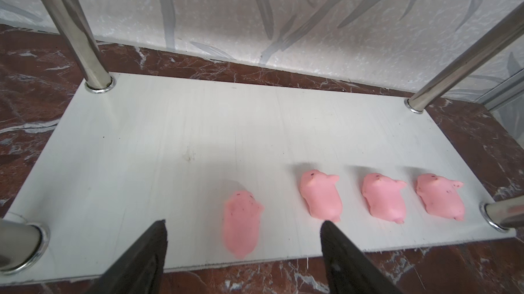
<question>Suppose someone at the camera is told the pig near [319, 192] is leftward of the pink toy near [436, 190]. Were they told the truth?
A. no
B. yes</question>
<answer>B</answer>
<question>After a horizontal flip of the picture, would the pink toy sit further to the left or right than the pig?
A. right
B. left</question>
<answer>B</answer>
